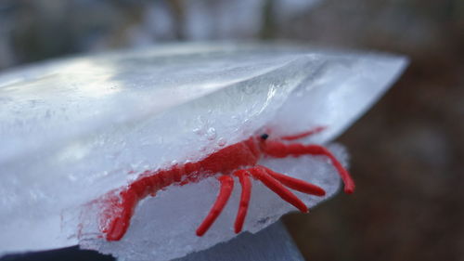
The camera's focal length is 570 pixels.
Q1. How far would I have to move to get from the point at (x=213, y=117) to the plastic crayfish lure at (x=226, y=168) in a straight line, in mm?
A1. 13 mm

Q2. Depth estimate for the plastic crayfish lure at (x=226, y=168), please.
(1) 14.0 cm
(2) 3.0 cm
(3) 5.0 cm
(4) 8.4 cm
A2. 1

